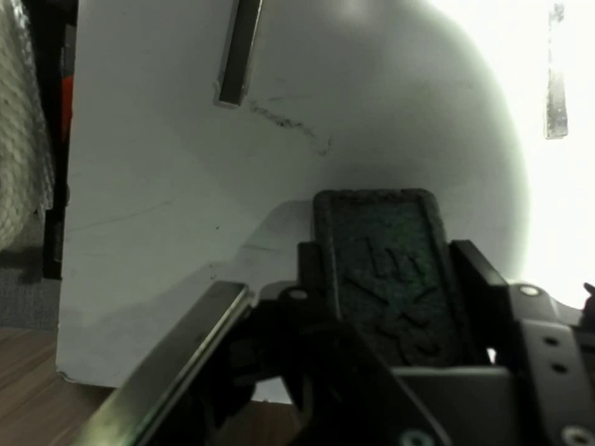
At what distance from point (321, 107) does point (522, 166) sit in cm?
9.4

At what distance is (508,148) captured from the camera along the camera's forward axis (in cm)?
20.2

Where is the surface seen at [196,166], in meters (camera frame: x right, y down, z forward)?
(-0.046, -0.025, 0.207)

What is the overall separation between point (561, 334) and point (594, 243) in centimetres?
13.1

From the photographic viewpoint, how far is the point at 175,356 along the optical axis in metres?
0.10

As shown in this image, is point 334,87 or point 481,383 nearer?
point 481,383

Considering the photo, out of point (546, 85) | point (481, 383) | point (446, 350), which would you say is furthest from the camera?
point (546, 85)

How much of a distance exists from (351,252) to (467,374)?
6.7cm

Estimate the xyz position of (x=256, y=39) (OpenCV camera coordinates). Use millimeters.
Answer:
(-18, -82, 202)

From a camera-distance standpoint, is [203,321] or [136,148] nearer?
[203,321]

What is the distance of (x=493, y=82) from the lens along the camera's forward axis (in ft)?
0.66

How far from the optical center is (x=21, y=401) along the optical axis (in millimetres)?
706

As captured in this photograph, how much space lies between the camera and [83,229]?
0.21 m

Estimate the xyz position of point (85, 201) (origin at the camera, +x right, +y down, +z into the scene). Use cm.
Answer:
(-9.7, -1.0, 21.0)

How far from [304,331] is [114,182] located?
0.471 ft

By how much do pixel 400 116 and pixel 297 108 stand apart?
0.05 meters

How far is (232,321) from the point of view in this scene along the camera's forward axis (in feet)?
0.36

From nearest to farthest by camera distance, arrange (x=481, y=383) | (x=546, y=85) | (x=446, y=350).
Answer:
1. (x=481, y=383)
2. (x=446, y=350)
3. (x=546, y=85)

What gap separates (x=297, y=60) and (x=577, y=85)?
0.12 meters

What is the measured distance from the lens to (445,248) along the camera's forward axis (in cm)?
15.7

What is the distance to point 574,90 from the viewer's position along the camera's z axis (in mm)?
199

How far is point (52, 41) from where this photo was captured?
23.1 centimetres
